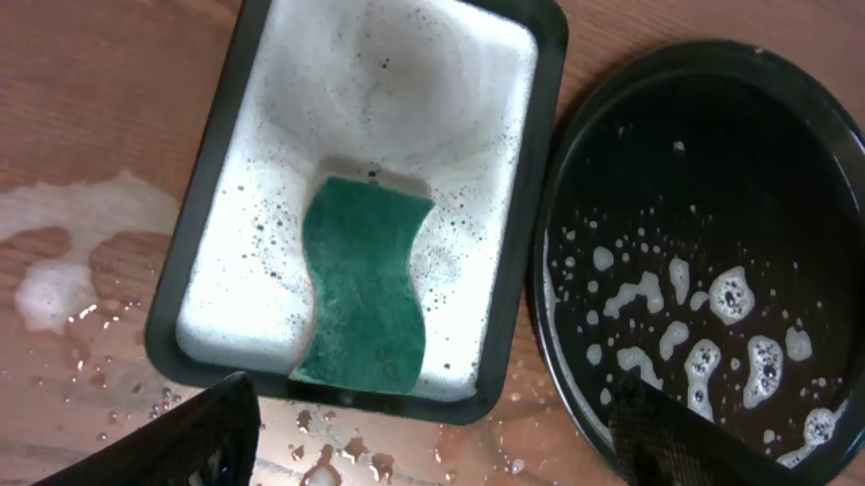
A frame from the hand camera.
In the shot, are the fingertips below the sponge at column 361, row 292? yep
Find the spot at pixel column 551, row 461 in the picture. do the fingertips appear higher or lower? higher
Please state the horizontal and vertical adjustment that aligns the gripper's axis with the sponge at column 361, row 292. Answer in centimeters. left 4.0 centimeters, down 5.8 centimeters
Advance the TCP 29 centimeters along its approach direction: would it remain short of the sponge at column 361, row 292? nope
